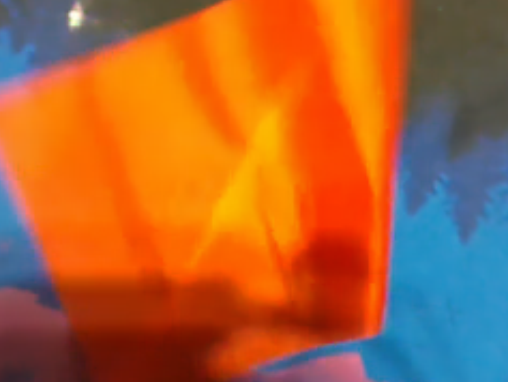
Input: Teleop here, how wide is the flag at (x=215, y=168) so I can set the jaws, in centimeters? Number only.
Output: 15.2
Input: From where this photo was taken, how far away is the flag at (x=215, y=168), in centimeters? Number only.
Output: 38.3
